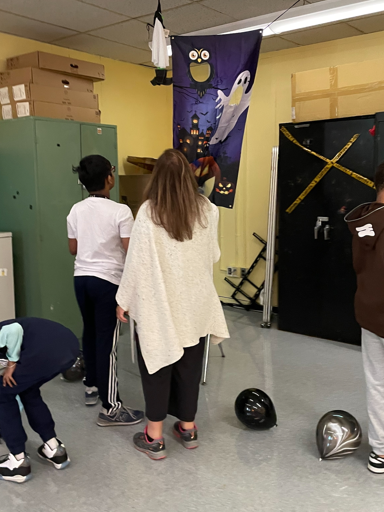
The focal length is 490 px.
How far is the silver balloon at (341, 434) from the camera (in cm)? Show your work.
Opposite edges: (338, 409), (338, 457)
True size ≈ 23.7 cm
Size in the image = 457 - 409 = 48 px
Depth = focal length * true size / size in the image = 490 * 23.7 / 48 = 241.9 cm
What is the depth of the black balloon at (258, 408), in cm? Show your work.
Opposite edges: (234, 409), (275, 409)
True size ≈ 22.3 cm
Size in the image = 275 - 234 = 41 px
Depth = focal length * true size / size in the image = 490 * 22.3 / 41 = 266.5 cm
